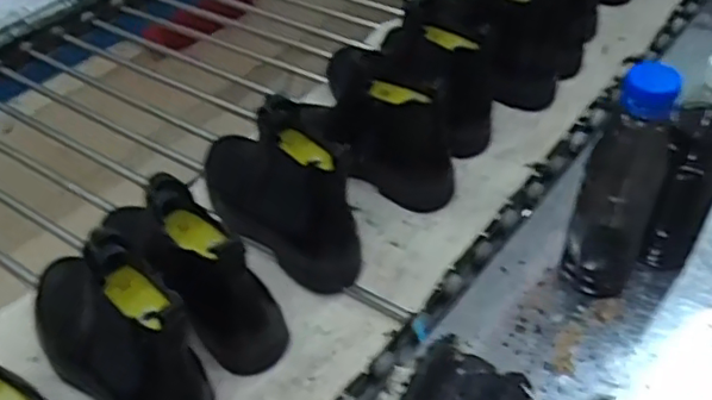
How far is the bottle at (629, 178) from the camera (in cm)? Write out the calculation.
Endpoints: (663, 63), (583, 293)
True size ≈ 20.6 cm
Apparent size = sqrt((663 - 583)^2 + (293 - 63)^2) = 244 px
Focal length ≈ 700 px
Distance = focal length * true size / apparent size = 700 * 20.6 / 244 = 59.1 cm
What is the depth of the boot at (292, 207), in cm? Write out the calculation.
Endpoints: (222, 136), (350, 286)
True size ≈ 20.5 cm
Apparent size = sqrt((350 - 222)^2 + (286 - 136)^2) = 197 px
Distance = focal length * true size / apparent size = 700 * 20.5 / 197 = 72.8 cm
